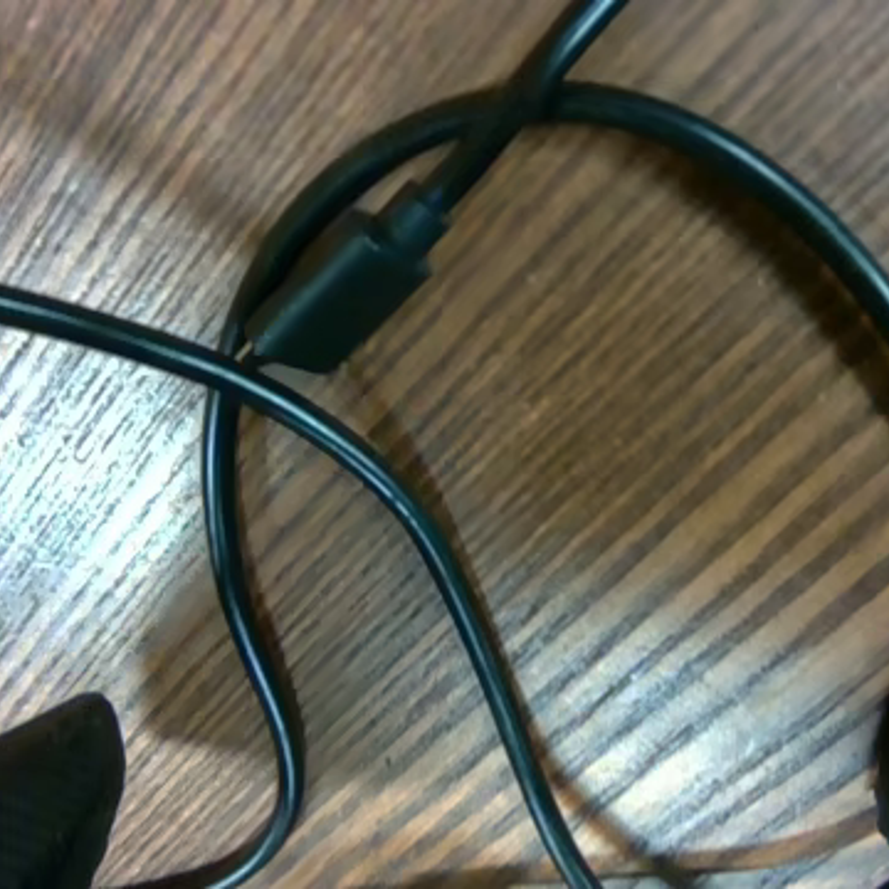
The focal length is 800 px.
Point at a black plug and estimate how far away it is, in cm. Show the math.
Position in the image: (359, 275)
Opposite edges: (269, 362), (426, 205)
Size in pixels = √((426 − 269)² + (362 − 205)²) = 222 px
Actual size ≈ 2.2 cm
Distance = focal length × actual size ÷ size in pixels = 800 × 2.2 ÷ 222 = 7.9 cm
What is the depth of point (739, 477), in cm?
8.6
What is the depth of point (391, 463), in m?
0.088
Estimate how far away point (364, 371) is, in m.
0.085
